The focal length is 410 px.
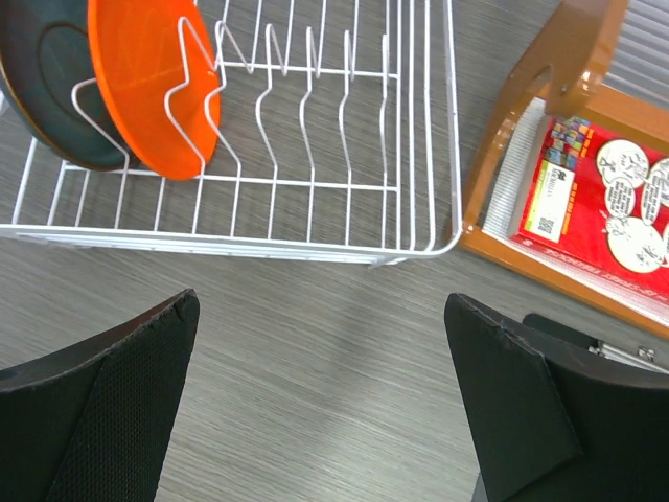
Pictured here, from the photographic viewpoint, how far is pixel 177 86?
11.61 inches

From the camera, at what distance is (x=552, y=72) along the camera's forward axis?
25.0cm

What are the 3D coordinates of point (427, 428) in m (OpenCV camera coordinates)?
(0.070, 0.134, 0.314)

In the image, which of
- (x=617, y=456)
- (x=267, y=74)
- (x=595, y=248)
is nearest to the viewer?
(x=617, y=456)

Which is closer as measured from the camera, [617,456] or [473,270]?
[617,456]

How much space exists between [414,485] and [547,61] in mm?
317

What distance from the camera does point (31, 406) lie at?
6.5 centimetres

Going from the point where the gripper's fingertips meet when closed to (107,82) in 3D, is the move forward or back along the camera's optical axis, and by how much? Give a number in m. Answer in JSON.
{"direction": "forward", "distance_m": 0.079}

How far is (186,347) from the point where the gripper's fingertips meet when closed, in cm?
5.0

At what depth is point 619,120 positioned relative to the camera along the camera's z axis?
21.3cm

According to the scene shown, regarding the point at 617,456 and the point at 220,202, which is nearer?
the point at 617,456

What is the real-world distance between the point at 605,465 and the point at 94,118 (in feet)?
1.114

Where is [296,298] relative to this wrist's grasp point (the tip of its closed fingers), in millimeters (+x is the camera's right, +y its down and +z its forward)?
(-28, 18, 183)

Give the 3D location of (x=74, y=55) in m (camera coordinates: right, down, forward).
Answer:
(-0.177, -0.134, 0.276)

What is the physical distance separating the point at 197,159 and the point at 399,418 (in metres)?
0.262

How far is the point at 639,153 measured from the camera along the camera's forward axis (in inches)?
13.45

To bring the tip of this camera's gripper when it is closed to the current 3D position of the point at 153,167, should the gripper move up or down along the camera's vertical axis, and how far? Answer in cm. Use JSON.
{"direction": "up", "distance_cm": 7.5}

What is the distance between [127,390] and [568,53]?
278mm

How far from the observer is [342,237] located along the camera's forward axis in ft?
1.138

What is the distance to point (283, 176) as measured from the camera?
1.174ft

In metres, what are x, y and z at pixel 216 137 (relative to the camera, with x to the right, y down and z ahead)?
(-0.103, -0.101, 0.357)

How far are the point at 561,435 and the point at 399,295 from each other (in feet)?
0.854

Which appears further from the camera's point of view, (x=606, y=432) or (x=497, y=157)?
(x=497, y=157)

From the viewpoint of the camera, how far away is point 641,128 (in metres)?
0.214

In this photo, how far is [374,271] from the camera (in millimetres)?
343

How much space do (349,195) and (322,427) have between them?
18.8 centimetres

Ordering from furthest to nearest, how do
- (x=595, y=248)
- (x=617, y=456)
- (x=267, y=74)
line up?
(x=267, y=74), (x=595, y=248), (x=617, y=456)
